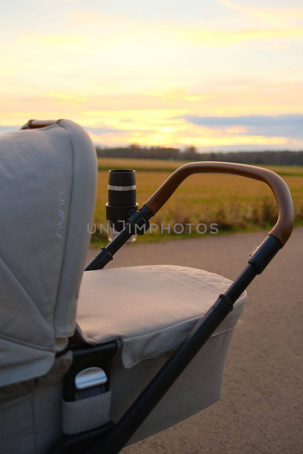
Q1. Can you estimate how wide the black travel mug at [120, 201] actually is? Give it in m.
A1. approximately 0.08 meters

Q2. Please tell me how long the black travel mug at [120, 201] is. Give it in m.
A2. approximately 0.21 meters

Q3. Let me know the depth of the black travel mug at [120, 201]. Give it in m.
A3. approximately 1.77 meters

Q4. Of the stroller handlebar at [240, 170] and the stroller side pocket at [86, 413], which lies nearer to the camera?
A4. the stroller side pocket

